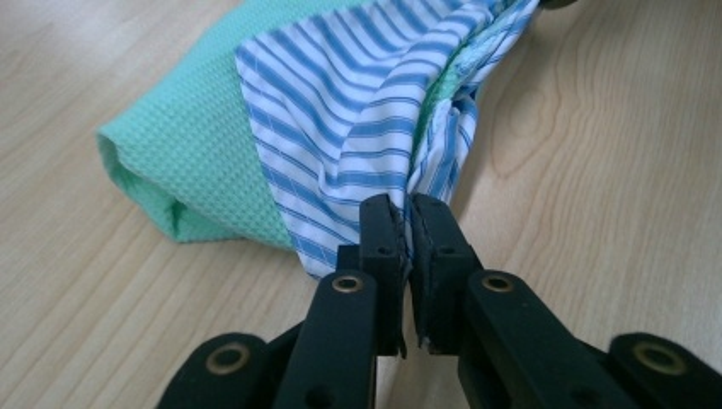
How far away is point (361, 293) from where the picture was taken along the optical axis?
6.7 cm

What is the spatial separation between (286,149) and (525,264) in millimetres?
81

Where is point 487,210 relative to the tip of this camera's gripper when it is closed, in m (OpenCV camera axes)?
(0.033, -0.004, 0.011)

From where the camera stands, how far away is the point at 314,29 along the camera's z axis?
14.4 cm

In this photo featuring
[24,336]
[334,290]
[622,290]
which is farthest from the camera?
[24,336]

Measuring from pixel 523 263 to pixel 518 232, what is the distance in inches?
0.40

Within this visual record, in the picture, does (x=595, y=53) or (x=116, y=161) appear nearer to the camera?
(x=116, y=161)

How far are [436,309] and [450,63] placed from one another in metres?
0.08

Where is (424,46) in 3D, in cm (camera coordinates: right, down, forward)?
(2.2, -5.3, 12.4)

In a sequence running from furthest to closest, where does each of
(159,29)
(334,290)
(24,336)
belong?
(159,29), (24,336), (334,290)

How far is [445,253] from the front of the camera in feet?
0.25

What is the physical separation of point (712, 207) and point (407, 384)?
0.11m

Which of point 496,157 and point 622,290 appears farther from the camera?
point 496,157

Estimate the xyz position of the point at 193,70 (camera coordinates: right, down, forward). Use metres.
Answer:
(-0.061, -0.049, 0.134)

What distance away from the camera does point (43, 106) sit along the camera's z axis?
0.19 metres

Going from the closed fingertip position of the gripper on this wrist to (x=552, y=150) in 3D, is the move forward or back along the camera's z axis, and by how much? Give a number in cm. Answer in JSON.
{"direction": "forward", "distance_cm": 1.8}

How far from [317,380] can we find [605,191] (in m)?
0.12

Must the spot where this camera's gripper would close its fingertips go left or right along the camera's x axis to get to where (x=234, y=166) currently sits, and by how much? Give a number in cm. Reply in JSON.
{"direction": "left", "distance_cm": 5.1}

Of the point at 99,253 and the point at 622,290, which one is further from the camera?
the point at 99,253

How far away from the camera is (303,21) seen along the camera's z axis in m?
0.14

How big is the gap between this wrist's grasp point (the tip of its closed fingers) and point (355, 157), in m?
0.02

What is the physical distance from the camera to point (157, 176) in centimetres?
11.8

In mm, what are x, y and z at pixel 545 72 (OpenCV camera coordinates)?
(75, -53, 148)

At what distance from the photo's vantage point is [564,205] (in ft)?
0.40

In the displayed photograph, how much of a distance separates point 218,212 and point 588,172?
0.12 m

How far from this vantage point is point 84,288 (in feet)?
0.44

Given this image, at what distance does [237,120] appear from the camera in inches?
5.03
